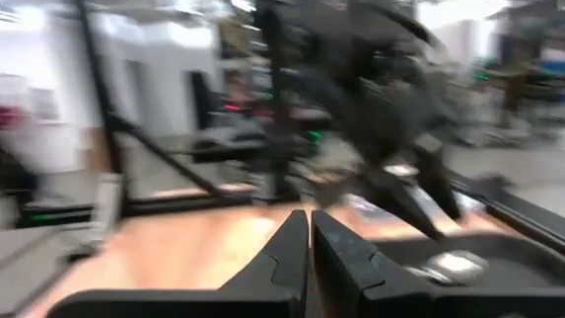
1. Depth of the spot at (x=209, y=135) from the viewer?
132.7 cm
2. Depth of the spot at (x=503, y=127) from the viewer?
445.3 cm
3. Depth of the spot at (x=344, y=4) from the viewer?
28.0 cm
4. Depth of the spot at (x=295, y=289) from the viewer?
5.7 cm
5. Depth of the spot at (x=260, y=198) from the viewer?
71.4 cm
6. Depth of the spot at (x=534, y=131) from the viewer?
432.1 cm
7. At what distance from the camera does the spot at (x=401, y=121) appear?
28.5 cm
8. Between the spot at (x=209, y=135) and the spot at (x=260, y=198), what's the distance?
68.8 cm
